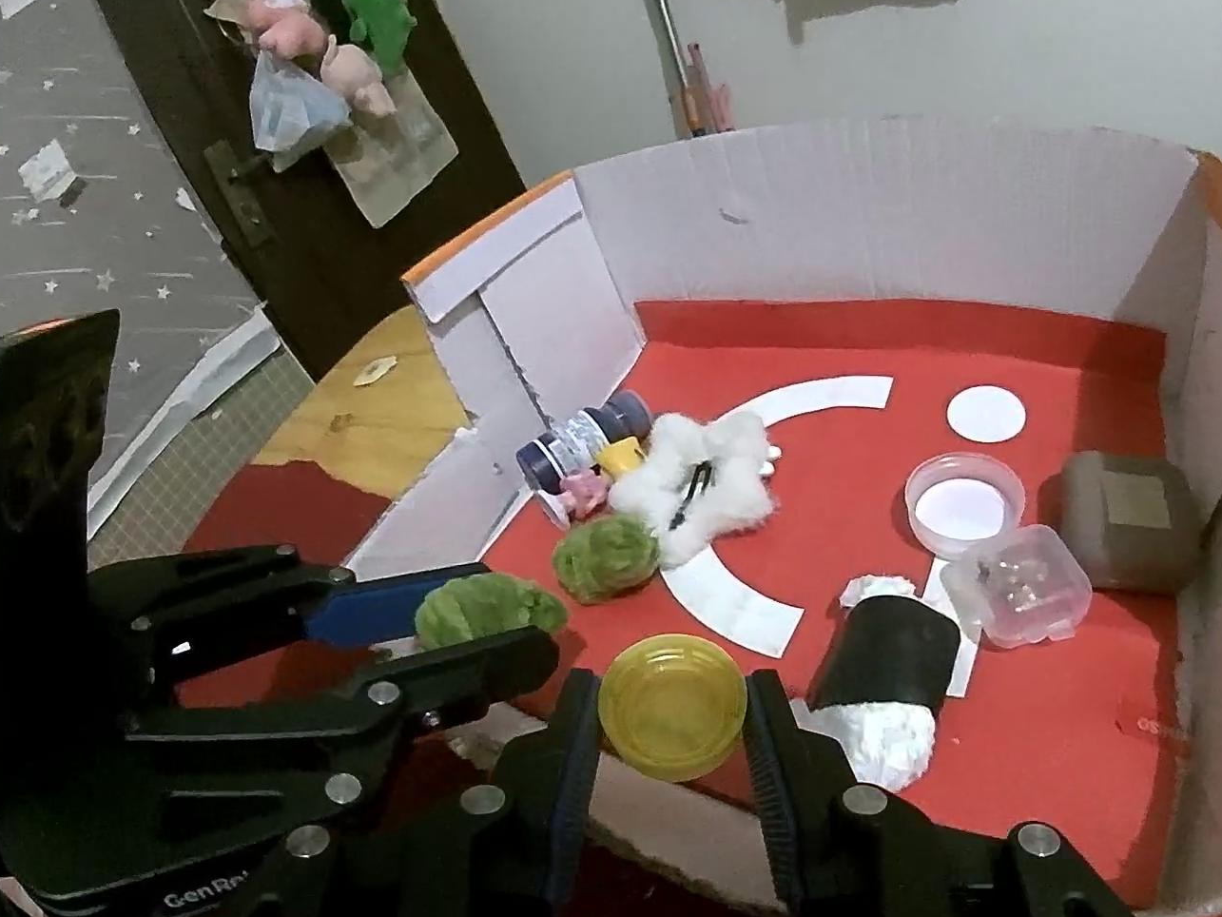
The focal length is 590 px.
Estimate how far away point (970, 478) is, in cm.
18.4
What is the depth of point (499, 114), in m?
1.245
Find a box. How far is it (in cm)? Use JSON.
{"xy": [860, 267], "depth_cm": 22.1}
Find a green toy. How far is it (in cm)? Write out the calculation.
Location: (601, 559)
Edge pixels: (591, 522), (620, 592)
Size in pixels = sqrt((620 - 591)**2 + (592 - 522)**2) = 76 px
Real size ~ 2.5 cm
Depth = focal length * real size / size in pixels = 590 * 2.5 / 76 = 19.4 cm
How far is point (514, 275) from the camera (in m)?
0.229
